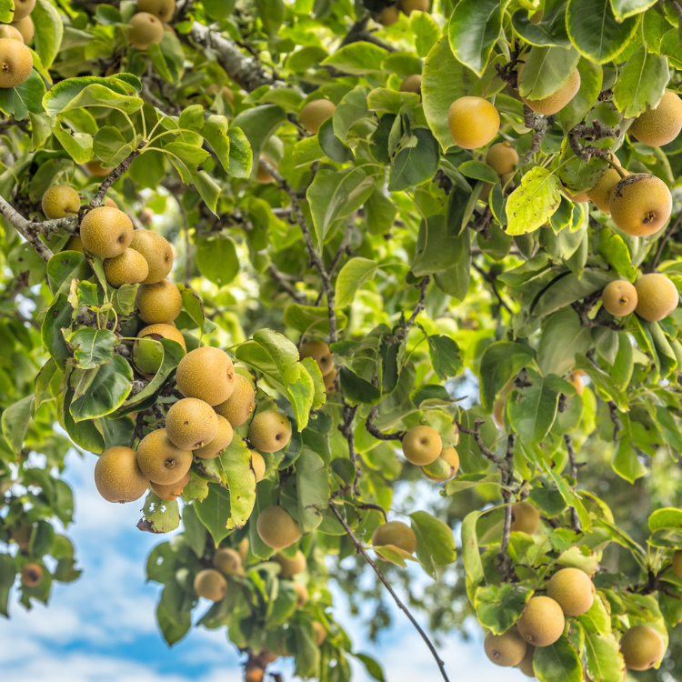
| the green leaf at 336,196 grip opening | 6.2 cm |
| closest between the green leaf at 336,196 and the cluster of pears at 182,431 | the cluster of pears |
| true width of the cluster of pears at 182,431 | 16.6 cm |
